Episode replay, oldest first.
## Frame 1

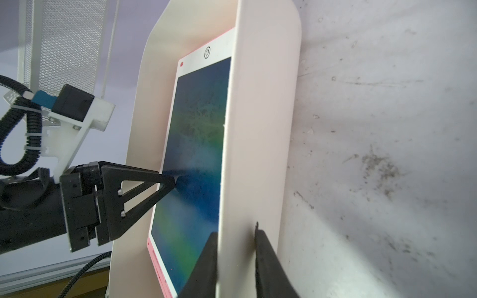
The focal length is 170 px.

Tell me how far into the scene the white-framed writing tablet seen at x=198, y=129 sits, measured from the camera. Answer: 17.9 cm
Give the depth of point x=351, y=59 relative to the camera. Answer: 11.1 cm
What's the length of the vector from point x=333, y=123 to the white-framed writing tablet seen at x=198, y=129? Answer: 12.4 cm
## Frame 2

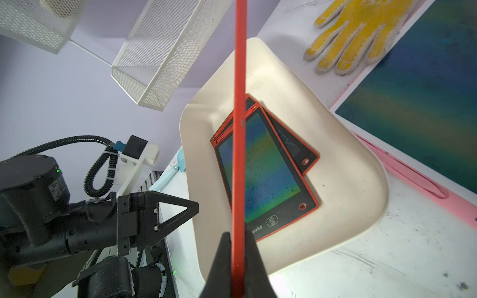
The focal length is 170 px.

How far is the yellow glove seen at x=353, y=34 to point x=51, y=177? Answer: 45.7 cm
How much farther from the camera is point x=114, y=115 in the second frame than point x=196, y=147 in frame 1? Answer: 25.2 cm
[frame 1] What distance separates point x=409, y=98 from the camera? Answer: 8.9 cm
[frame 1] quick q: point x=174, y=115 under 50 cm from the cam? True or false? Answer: true
